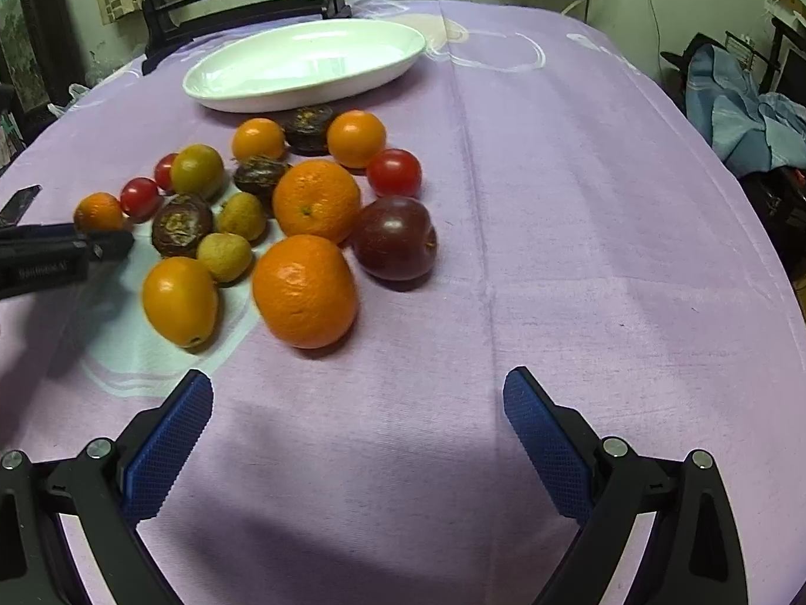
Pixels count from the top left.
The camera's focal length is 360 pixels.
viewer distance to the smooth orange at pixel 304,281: 12.6 cm
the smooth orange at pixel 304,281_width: 3.8 cm
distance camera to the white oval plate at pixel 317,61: 35.3 cm
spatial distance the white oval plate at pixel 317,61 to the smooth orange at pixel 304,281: 32.8 cm
